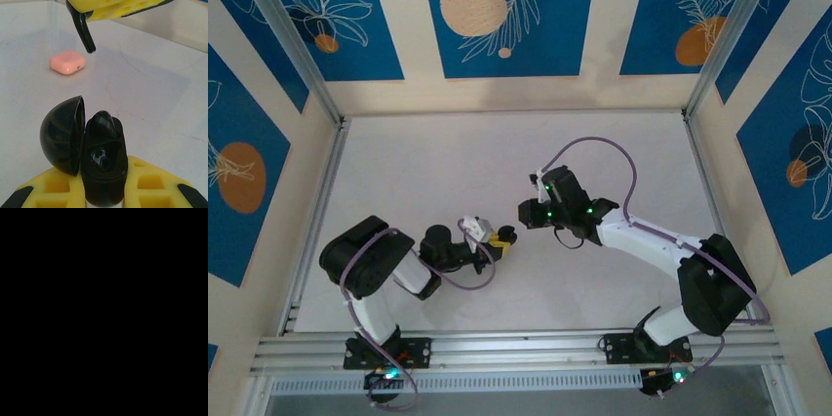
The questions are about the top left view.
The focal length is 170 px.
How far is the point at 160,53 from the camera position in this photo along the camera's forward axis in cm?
45.1

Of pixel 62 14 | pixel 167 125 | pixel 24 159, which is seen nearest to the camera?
pixel 24 159

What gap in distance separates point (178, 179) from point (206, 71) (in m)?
0.430

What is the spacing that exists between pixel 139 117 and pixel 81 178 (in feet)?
0.577

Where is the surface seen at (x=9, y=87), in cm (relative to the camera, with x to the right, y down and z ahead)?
(-12.8, -2.3, 22.6)

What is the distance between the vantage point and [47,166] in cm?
15.4

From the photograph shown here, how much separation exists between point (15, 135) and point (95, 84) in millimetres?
143

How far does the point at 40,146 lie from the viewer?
168 mm

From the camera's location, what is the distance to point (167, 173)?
7.0 cm

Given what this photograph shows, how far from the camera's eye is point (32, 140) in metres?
0.172

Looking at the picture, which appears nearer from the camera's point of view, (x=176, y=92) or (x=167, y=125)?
(x=167, y=125)

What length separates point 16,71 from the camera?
257mm

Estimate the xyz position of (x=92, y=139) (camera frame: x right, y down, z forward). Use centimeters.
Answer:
(-0.6, 1.7, 8.1)

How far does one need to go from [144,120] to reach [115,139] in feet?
0.518

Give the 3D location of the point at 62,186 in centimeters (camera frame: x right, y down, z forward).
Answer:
(-1.7, 3.4, 7.0)

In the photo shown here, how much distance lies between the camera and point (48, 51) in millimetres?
326

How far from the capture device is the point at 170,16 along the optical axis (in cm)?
58.4

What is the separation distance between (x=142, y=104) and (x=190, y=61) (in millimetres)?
277

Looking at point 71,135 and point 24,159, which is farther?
point 24,159

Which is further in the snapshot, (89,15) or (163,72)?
(163,72)

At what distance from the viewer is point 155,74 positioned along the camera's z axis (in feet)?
1.147

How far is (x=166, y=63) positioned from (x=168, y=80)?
9.1 cm

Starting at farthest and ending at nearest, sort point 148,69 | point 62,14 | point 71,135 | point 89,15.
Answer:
point 62,14
point 148,69
point 89,15
point 71,135
